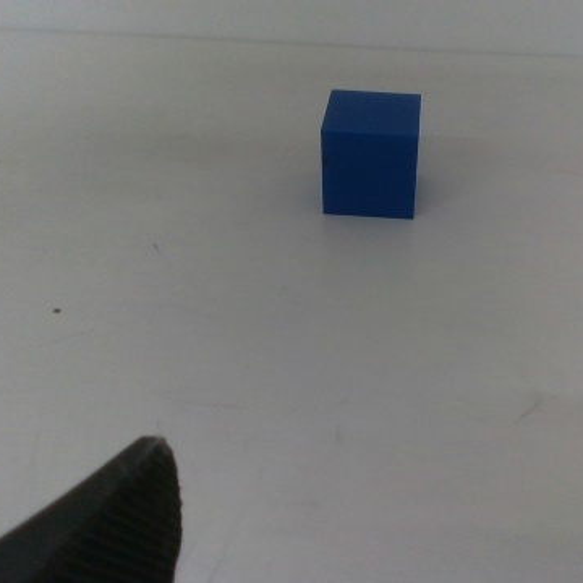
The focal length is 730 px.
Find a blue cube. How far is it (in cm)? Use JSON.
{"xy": [371, 122], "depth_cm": 39.1}
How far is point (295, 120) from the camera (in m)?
0.51
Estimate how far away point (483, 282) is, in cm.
37.5
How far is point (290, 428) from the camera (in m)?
0.29
